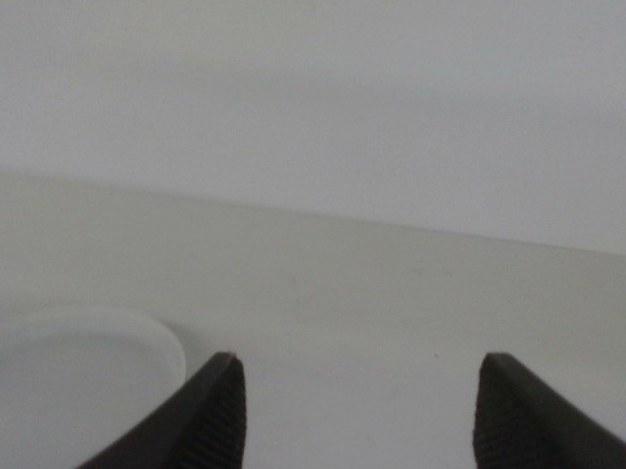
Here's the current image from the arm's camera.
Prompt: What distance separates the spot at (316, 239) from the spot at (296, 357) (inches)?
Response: 7.6 inches.

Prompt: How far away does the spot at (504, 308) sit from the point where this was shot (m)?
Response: 0.556 meters.

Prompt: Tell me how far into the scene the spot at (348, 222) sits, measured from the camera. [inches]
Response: 27.2 inches.

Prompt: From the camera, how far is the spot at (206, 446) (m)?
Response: 0.086 meters.

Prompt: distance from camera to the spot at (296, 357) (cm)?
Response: 49.3 centimeters.

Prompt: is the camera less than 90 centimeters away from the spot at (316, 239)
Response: Yes.

